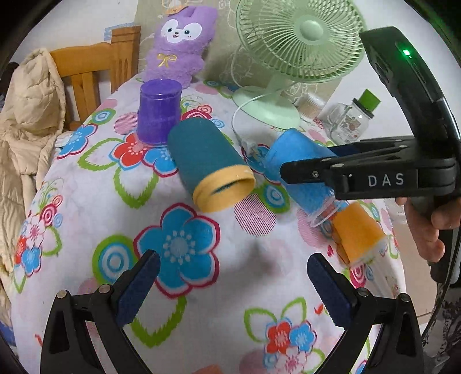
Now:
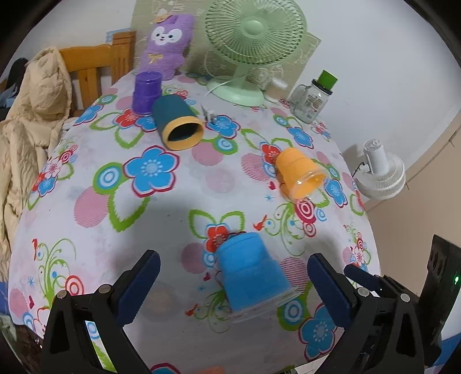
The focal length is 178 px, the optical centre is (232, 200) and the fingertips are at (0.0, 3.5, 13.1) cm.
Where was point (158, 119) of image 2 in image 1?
[180, 158]
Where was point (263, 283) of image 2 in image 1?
out of view
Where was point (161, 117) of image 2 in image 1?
[187, 158]
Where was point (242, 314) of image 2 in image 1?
out of view
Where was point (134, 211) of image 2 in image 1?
[166, 320]
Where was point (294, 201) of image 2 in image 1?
[350, 266]
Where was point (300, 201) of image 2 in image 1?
[355, 264]
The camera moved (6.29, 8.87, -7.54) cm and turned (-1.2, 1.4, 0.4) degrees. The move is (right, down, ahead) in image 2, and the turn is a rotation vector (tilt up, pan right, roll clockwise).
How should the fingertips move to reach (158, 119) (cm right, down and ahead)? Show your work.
In image 1: (180, 158)
Lens distortion: too large to triangulate
Depth ≈ 24.6 cm
Right of the camera ≈ -11.9 cm
Down from the camera ≈ -13.0 cm
Offset = (right, down, depth) - fingertips = (-11.9, -13.0, 24.6) - (0.0, 3.5, 13.1) = (-11.9, -16.5, 11.5) cm
Would closing now pinch that exact spot? no
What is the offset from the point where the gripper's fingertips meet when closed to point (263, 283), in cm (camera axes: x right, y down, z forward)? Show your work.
In image 1: out of view, so can't triangulate
Depth ≈ 14.2 cm
Right of the camera ≈ 2.7 cm
Down from the camera ≈ 7.3 cm
Offset = (right, down, depth) - fingertips = (2.7, 7.3, 14.2) - (0.0, 3.5, 13.1) = (2.7, 3.8, 1.1) cm
Would closing now pinch that exact spot? no
